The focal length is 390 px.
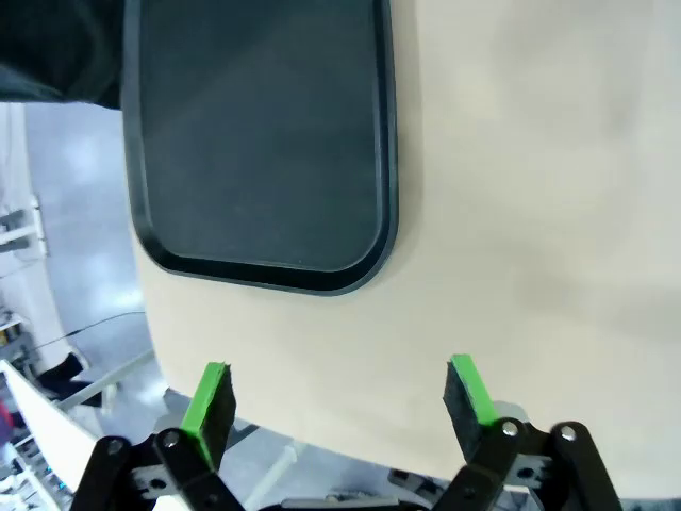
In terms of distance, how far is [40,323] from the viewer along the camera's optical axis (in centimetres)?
274.5

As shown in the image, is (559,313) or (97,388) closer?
(559,313)

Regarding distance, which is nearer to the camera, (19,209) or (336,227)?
(336,227)

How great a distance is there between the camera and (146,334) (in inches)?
75.27

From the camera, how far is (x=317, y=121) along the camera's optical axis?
0.245m

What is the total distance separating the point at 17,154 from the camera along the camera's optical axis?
7.315 ft

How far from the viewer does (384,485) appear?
1419 mm

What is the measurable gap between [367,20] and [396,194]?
115 millimetres

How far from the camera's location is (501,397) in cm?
24.3

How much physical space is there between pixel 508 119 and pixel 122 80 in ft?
1.142

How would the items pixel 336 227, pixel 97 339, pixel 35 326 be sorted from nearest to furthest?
1. pixel 336 227
2. pixel 97 339
3. pixel 35 326

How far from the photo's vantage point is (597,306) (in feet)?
0.653

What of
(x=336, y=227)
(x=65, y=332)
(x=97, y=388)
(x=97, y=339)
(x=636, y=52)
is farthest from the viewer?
(x=65, y=332)

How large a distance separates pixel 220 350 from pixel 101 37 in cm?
38.4

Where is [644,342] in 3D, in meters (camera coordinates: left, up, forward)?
(-0.196, -0.051, 0.188)

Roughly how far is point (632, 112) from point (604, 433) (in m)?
0.217

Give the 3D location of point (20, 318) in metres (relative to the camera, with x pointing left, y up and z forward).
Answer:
(3.319, -0.589, 2.993)

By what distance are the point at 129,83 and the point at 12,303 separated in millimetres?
4244

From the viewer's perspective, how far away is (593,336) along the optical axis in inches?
8.05

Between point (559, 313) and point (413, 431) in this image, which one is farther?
point (413, 431)

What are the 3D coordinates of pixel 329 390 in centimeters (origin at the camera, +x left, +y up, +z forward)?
(0.9, -10.6, 30.7)

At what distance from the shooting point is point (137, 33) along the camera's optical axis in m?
0.294

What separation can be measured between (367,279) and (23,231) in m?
3.367
